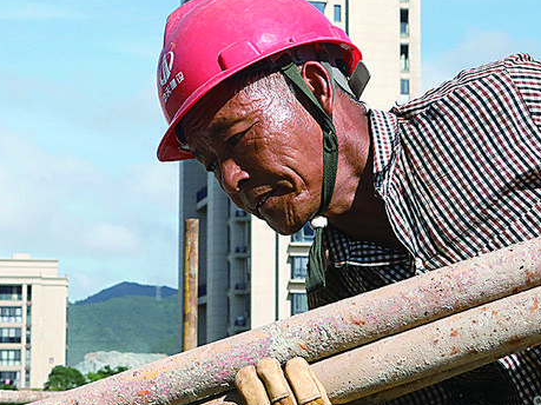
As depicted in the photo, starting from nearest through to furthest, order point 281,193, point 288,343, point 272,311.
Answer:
point 288,343, point 281,193, point 272,311

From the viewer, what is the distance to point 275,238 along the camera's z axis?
5593 cm

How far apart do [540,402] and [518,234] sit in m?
0.38

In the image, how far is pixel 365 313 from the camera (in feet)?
8.01

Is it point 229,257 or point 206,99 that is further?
point 229,257

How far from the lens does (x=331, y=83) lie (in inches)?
122

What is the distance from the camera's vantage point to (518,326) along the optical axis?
7.83 feet

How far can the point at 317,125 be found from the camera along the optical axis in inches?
119

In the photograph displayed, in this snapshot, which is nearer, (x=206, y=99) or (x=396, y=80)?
(x=206, y=99)

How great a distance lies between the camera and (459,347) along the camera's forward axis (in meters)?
2.41

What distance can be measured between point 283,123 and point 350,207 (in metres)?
0.28

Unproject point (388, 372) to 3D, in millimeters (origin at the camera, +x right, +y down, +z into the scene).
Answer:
(231, 334, 2457)

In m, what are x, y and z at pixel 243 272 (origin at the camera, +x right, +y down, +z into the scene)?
(-1.24, 3.21, 57.22)

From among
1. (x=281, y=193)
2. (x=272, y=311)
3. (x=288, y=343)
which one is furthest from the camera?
(x=272, y=311)

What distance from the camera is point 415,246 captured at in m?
2.88

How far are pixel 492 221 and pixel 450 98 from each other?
0.32m

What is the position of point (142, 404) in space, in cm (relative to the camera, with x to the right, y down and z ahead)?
(-26, 41, 252)

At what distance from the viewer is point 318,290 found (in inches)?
133

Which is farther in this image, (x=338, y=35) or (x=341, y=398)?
(x=338, y=35)

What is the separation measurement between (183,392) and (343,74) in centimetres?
115

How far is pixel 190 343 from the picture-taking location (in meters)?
8.24

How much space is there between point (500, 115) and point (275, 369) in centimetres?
83

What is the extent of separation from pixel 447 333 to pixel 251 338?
0.39 m
